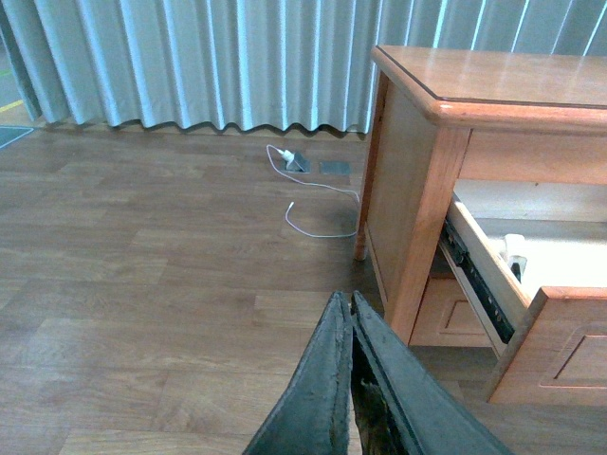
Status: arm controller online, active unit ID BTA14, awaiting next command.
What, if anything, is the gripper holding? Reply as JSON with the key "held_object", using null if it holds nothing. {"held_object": null}
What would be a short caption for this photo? Wooden desk with an open drawer near a curtain
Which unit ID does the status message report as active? The active unit ID is BTA14.
Range to the spot at pixel (62,228)? Use mm. Roughly is fine. 1064 mm.
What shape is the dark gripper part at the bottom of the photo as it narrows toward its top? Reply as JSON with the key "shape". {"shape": "pointed wedge"}
